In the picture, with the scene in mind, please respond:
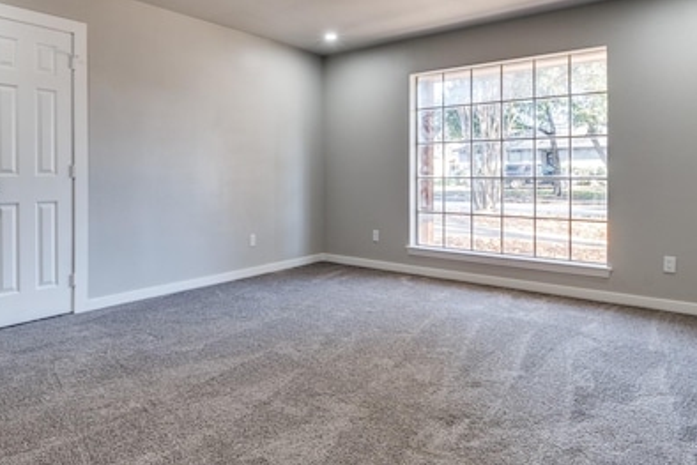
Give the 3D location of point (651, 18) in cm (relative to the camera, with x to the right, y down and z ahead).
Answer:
(245, -174, 390)

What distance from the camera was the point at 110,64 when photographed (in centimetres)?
388

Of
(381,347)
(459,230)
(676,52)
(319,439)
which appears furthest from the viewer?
(459,230)

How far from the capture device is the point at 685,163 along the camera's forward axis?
12.8ft

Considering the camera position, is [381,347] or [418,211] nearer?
[381,347]

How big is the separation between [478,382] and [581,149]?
8.76 ft

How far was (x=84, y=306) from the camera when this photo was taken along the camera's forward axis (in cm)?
394

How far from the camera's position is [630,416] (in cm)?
239

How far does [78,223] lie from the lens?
3.84 m

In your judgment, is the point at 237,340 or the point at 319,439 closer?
the point at 319,439

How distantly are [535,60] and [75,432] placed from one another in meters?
4.50

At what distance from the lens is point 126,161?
4.09m

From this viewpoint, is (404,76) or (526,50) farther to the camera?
(404,76)

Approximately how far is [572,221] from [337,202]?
2.65 m

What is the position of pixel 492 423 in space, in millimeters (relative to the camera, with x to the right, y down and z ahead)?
(625, 821, 2301)

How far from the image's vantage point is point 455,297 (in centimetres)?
444

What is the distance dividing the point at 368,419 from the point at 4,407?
172cm

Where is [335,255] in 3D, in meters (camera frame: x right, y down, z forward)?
(-0.18, 0.25, 6.14)

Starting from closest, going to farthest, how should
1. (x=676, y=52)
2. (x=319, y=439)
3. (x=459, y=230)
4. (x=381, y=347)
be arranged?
(x=319, y=439) < (x=381, y=347) < (x=676, y=52) < (x=459, y=230)

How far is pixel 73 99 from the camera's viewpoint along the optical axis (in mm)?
3691

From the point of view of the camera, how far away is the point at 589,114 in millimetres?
4344

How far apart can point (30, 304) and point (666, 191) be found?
4982mm

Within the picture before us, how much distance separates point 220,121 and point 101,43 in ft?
4.29
